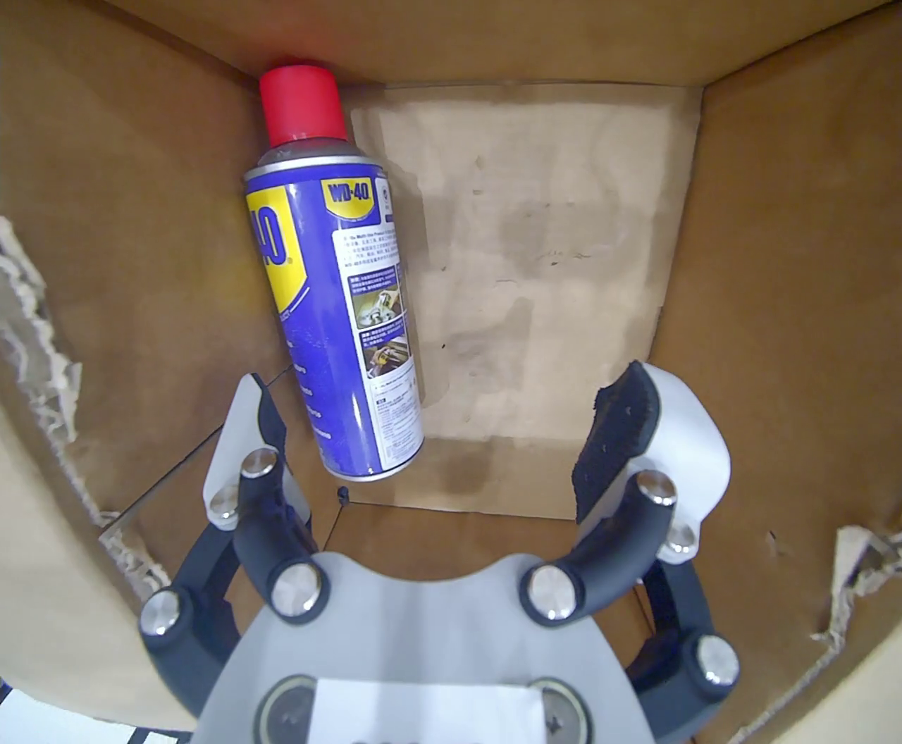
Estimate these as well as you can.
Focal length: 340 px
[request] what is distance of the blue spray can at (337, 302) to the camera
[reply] 14.3 centimeters
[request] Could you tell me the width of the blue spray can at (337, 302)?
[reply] 5.8 centimeters
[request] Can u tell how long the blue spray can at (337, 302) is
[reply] 18.9 centimeters
